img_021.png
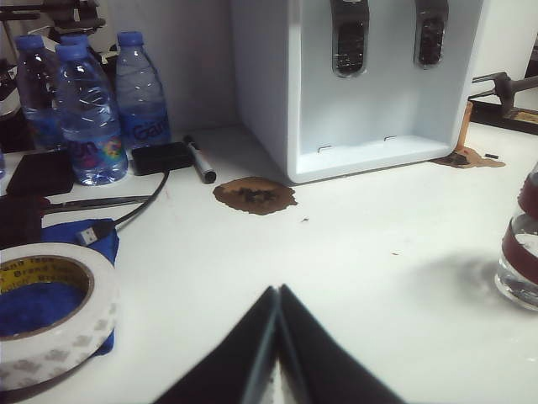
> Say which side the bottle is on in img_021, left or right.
left
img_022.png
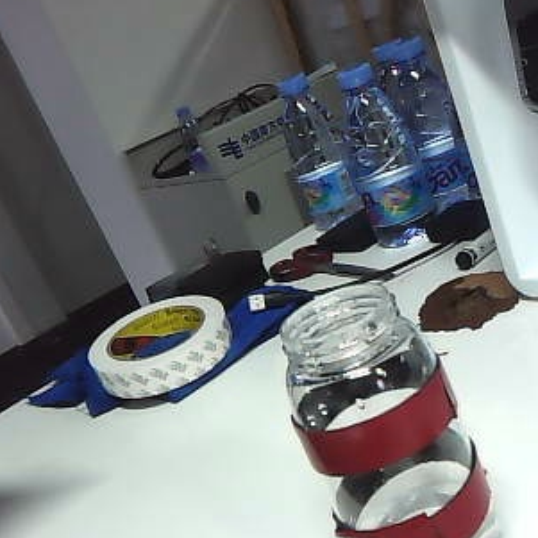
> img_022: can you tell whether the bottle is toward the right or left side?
right
